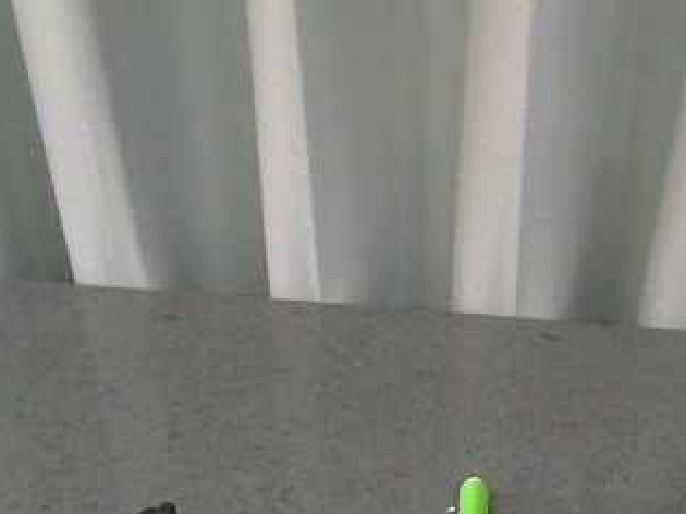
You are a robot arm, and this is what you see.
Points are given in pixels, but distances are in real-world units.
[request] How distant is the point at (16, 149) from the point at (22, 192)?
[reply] 3.7 centimetres
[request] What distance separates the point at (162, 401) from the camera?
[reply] The camera is 57.0 centimetres from the point at (162, 401).
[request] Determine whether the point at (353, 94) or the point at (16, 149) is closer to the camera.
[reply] The nearer one is the point at (353, 94).
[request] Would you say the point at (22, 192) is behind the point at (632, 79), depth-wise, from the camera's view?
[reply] Yes.
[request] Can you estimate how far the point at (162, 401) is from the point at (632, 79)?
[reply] 38.6 centimetres or so.
